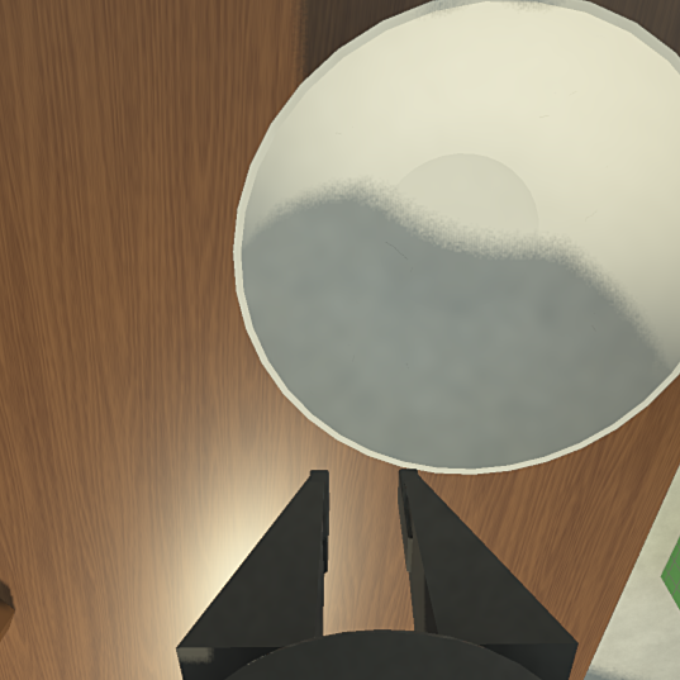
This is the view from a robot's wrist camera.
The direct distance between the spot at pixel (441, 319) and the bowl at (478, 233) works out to 4.8 cm.
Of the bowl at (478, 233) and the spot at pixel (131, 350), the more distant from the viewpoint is the spot at pixel (131, 350).
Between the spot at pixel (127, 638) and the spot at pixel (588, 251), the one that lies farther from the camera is the spot at pixel (127, 638).
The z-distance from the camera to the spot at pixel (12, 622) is 41.6 cm.
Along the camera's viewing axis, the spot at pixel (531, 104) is 23.2 cm out.
